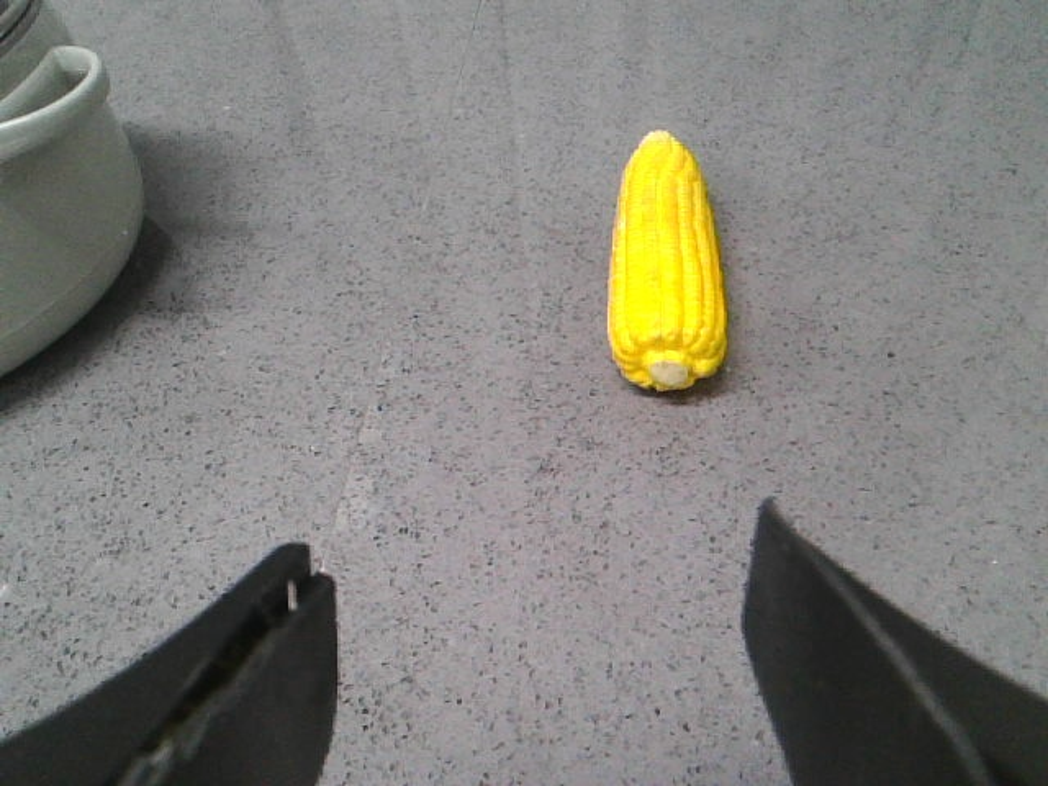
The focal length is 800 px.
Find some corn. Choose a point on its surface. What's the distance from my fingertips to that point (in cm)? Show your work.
Where the fingertips would meet: at (539, 595), depth: about 11.7 cm
Corn: at (667, 310), depth: about 33.8 cm
Forward = object depth - fingertip depth = 33.8 - 11.7 = 22.1 cm
Right of the fingertips: about 5.9 cm
Down from the fingertips: about -5.9 cm
Total distance = sqrt(forward^2 + right^2 + down^2) = sqrt(22.1^2 + 5.9^2 + (-5.9)^2) = 23.6 cm
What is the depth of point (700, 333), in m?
0.336
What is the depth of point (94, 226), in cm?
38.1
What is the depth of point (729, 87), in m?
0.543
